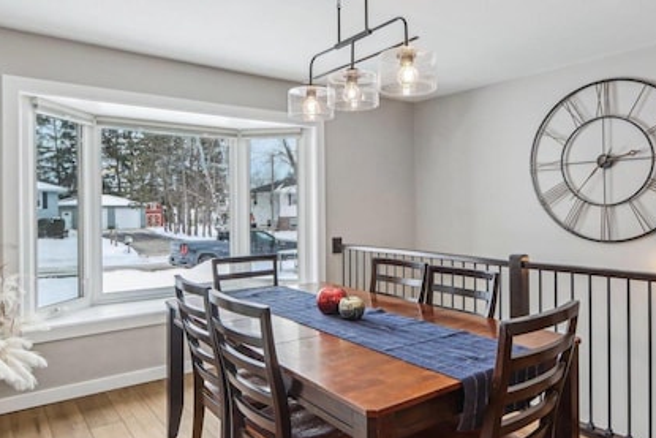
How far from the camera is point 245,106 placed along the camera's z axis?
4.13 m

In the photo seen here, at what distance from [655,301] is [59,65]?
4.41 m

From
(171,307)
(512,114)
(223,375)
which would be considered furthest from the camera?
(512,114)

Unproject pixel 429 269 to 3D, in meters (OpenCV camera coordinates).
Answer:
(0.56, 0.28, 2.74)

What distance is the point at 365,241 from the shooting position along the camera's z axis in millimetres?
4945

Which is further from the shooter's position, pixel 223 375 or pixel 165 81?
pixel 165 81

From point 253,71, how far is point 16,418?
2.89 meters

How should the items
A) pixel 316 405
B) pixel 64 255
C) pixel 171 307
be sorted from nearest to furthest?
pixel 316 405
pixel 171 307
pixel 64 255

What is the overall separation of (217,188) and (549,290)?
9.83ft

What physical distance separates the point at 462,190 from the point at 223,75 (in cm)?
245

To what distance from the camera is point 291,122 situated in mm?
4421

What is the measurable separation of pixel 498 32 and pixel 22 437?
3.75 meters

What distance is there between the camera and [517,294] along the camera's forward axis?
9.07 feet

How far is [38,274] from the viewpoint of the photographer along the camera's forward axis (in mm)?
3486

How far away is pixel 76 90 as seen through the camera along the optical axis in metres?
3.39

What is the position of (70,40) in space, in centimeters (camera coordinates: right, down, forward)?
(-170, -119, 338)

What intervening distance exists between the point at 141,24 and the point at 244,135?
61.3 inches

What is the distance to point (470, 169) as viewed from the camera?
4.74m

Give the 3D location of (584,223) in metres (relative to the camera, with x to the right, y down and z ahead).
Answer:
(2.03, 0.04, 3.86)

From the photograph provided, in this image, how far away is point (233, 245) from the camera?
14.9ft

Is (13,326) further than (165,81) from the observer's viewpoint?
No

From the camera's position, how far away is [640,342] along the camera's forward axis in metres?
3.54
